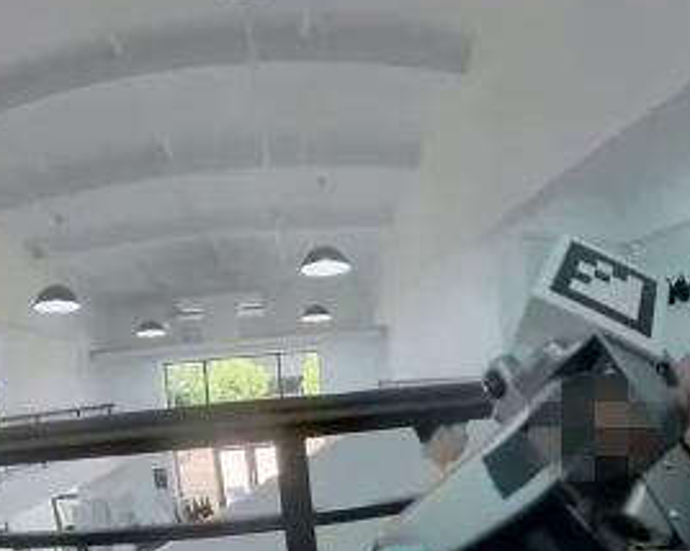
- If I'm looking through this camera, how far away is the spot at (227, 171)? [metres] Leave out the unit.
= 4.50
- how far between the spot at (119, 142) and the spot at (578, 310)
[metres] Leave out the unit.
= 4.76
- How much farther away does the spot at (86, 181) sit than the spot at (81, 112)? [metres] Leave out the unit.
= 0.84
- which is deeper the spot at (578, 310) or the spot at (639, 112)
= spot at (639, 112)
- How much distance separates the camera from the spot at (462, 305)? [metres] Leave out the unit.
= 4.12
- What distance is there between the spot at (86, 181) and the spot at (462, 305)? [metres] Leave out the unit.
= 4.42
